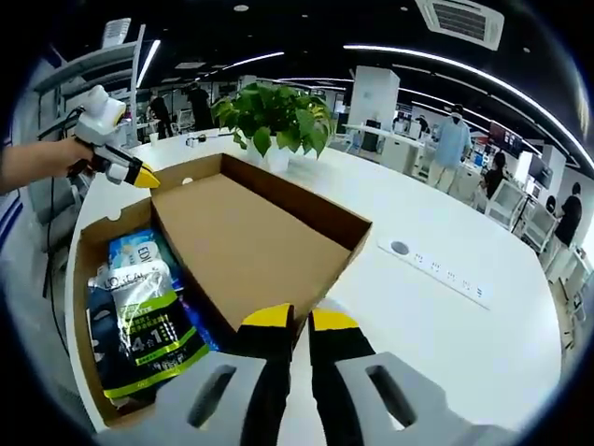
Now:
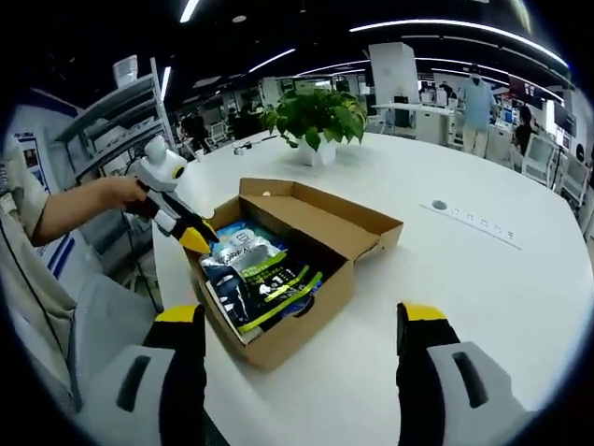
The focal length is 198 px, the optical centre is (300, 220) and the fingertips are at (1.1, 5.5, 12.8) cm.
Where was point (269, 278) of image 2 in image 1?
[148, 330]
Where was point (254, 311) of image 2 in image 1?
[121, 375]
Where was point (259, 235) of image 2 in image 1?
[161, 255]
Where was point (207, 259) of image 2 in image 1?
[94, 278]
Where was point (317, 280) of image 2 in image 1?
[200, 357]
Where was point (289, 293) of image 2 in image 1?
[165, 362]
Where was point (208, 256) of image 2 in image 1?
[101, 272]
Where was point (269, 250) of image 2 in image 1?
[161, 283]
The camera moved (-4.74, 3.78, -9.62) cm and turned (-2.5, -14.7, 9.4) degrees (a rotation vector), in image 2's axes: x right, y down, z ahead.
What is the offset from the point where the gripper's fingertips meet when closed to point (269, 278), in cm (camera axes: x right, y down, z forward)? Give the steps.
Same point in image 1: (148, 330)
Lens distortion: too large to triangulate
Depth ≈ 24.9 cm
Right of the camera ≈ -4.0 cm
Down from the camera ≈ 7.7 cm
Offset = (right, down, depth) − fingertips = (-4.0, 7.7, 24.9) − (1.1, 5.5, 12.8) = (-5.1, 2.2, 12.1) cm
Would closing now pinch that exact spot? no
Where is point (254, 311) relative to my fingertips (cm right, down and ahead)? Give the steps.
Same point in image 1: (121, 375)
Lens distortion: too large to triangulate
Depth ≈ 19.8 cm
Right of the camera ≈ -5.0 cm
Down from the camera ≈ 10.2 cm
Offset = (right, down, depth) − fingertips = (-5.0, 10.2, 19.8) − (1.1, 5.5, 12.8) = (-6.1, 4.7, 7.0) cm
Would closing now pinch that exact spot? no
